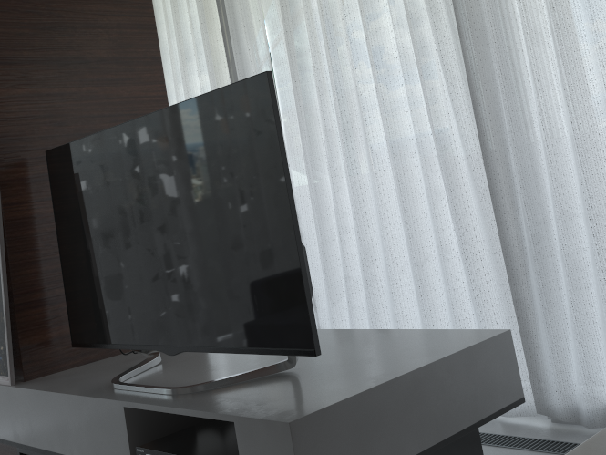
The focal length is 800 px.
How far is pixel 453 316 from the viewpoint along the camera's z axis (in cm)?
336

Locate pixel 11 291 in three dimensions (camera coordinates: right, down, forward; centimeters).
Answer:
(-103, 23, 285)

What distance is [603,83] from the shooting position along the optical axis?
108 inches

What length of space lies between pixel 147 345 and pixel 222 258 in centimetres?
50

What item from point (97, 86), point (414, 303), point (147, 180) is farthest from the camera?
point (414, 303)

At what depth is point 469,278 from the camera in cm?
325

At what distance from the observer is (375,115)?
3.53 metres

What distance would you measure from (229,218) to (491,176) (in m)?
1.32

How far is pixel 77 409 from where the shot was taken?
8.10 ft

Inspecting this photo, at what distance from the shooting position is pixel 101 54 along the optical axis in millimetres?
3159

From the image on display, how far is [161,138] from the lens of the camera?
2.33 m

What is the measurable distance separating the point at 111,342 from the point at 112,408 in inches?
15.7

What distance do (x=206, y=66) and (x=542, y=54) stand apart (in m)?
2.00

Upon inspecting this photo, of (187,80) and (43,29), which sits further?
(187,80)

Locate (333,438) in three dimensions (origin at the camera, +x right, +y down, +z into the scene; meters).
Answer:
(0.06, 0.46, 1.87)

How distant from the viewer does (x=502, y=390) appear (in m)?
2.33

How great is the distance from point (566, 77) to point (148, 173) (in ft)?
4.82

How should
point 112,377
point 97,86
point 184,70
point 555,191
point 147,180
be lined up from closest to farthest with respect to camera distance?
point 147,180
point 112,377
point 555,191
point 97,86
point 184,70

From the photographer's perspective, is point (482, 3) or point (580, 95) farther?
point (482, 3)

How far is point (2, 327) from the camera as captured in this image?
2859 mm

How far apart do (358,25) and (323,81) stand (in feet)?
1.05

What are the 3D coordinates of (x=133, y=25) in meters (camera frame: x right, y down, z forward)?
(-0.71, -0.84, 3.28)
